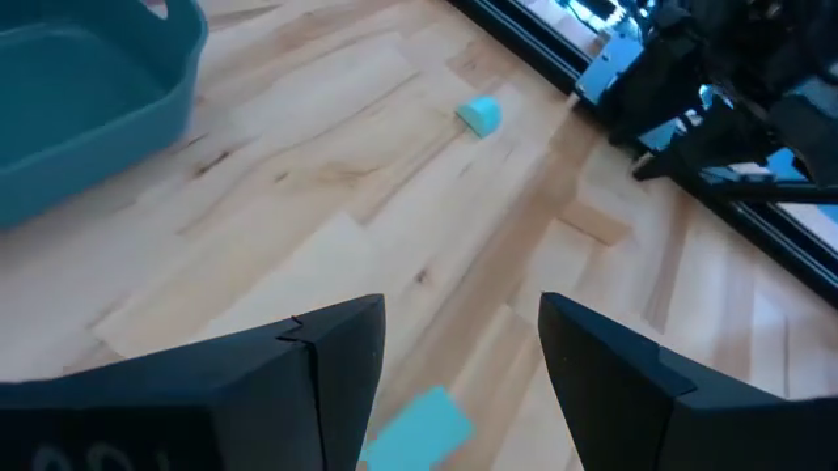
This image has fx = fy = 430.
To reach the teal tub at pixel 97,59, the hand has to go left.
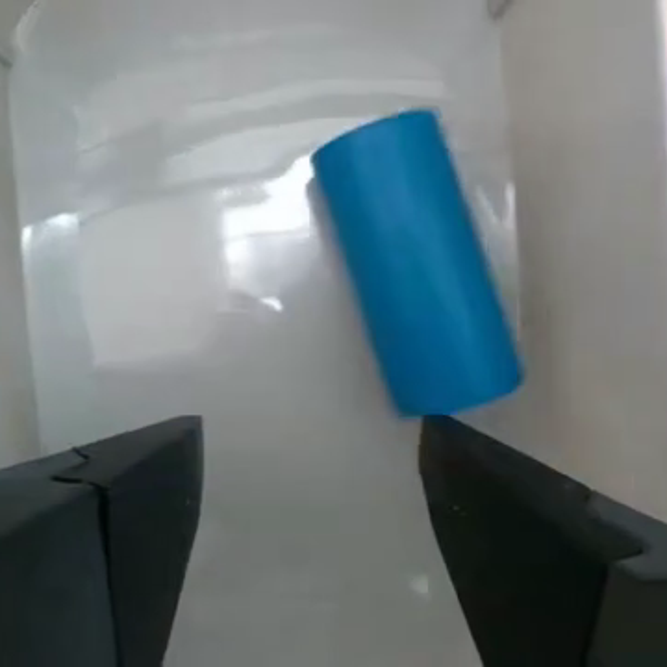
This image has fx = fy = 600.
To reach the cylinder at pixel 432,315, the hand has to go right.
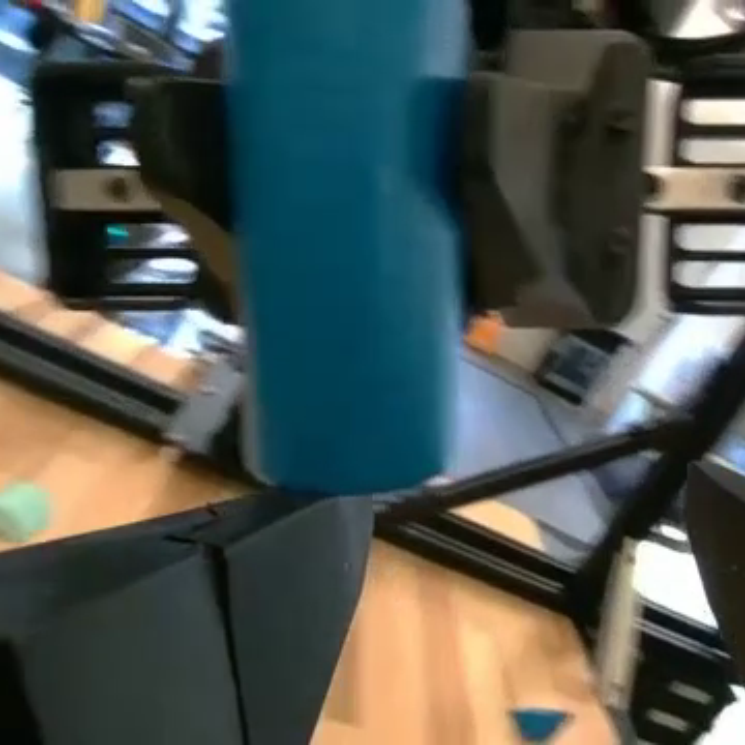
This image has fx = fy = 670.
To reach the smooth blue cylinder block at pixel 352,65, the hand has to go left.
